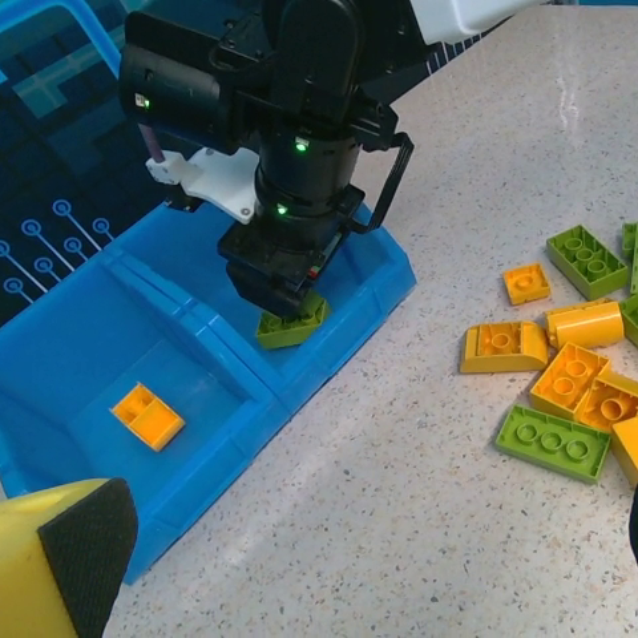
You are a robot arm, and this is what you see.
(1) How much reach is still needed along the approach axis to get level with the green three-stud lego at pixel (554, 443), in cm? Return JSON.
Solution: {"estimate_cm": 18.9}
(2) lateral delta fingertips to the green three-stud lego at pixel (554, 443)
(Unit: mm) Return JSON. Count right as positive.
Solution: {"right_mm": 109}
